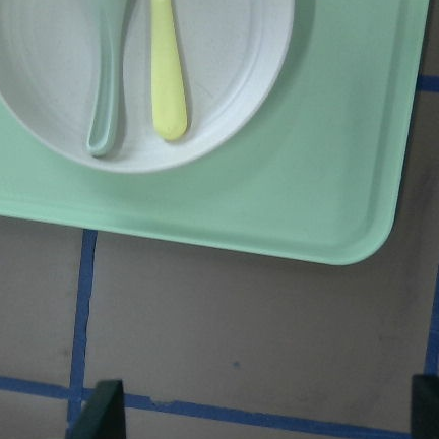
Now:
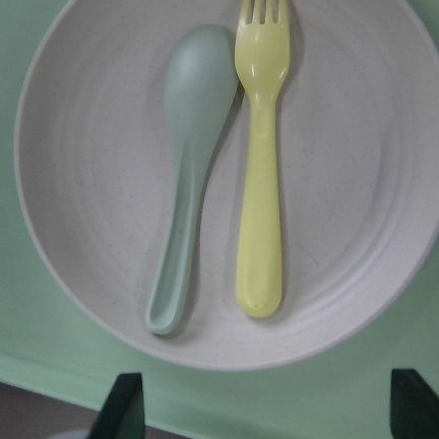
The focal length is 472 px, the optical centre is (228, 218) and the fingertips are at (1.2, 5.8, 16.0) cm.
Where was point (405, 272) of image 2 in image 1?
[268, 82]
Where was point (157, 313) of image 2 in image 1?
[94, 142]
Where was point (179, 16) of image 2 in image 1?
out of view
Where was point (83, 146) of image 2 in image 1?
[27, 25]
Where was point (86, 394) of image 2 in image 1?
[50, 214]
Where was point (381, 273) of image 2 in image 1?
[254, 91]
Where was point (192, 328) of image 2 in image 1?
[124, 153]
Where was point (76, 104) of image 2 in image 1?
out of view
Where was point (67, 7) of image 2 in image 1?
out of view
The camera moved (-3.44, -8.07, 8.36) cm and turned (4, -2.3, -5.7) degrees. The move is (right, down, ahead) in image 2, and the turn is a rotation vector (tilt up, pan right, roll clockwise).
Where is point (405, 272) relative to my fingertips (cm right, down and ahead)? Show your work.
Same point in image 1: (268, 82)
Lens distortion: small
With the camera's turn undone = (268, 82) rotated by (-4, 2.3, 5.7) degrees = (298, 122)
Shift in y = 122 - 272 = -150 px
Pixels from centre = 122 - 218 = -96 px
Depth = (focal length * move down - pixels from centre * move ahead) / shift = (472 * (-8.07) - (-96) * 8.36) / (-150) = (-3809.04 - (-802.56)) / (-150) = -3006.48 / (-150) = 20.0 cm
Right of the camera = (x - centre x) * depth / focal length = (405 - 228) * 20.0 / 472 = 7.5 cm
Down from the camera = (y - centre y) * depth / focal length = (272 - 218) * 20.0 / 472 = 2.3 cm
From the fingertips = (right, down, depth) - fingertips = (7.5, 2.3, 20.0) - (1.2, 5.8, 16.0) = (6.3, -3.5, 4.0) cm
Is that point where the fingertips would close? no
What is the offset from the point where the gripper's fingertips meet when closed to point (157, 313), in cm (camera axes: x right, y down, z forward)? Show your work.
Same point in image 1: (94, 142)
Lens distortion: small
With the camera's turn undone = (94, 142) rotated by (-4, 2.3, 5.7) degrees = (122, 164)
Shift in y = 164 - 313 = -149 px
Pixels from centre = 164 - 218 = -54 px
Depth = (focal length * move down - pixels from centre * move ahead) / shift = (472 * (-8.07) - (-54) * 8.36) / (-149) = (-3809.04 - (-451.44)) / (-149) = -3357.6 / (-149) = 22.5 cm
Right of the camera = (x - centre x) * depth / focal length = (157 - 228) * 22.5 / 472 = -3.4 cm
Down from the camera = (y - centre y) * depth / focal length = (313 - 218) * 22.5 / 472 = 4.5 cm
From the fingertips = (right, down, depth) - fingertips = (-3.4, 4.5, 22.5) - (1.2, 5.8, 16.0) = (-4.6, -1.3, 6.5) cm
Is that point where the fingertips would close? no
